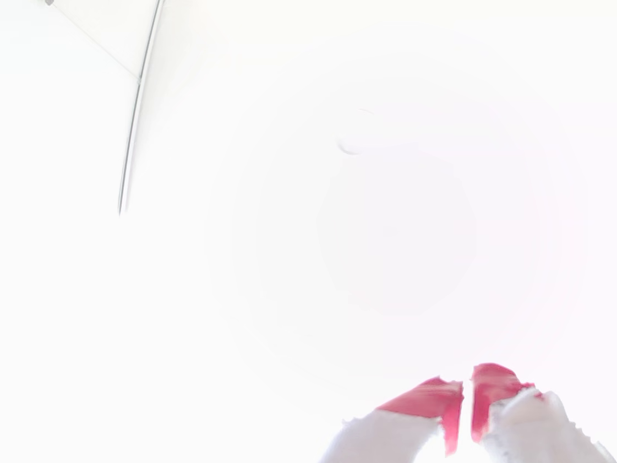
Operator: The spot at column 546, row 294 is how far from the camera, in cm? Don't use digits.
Robot: Thirty-three centimetres
Operator: What's the depth of the spot at column 448, row 55 in this frame, in cm? Don't use digits.
Robot: Thirty-five centimetres
Operator: Could you estimate how far the spot at column 587, row 71 is from the camera, in cm? Don't use digits.
Robot: Thirty-four centimetres
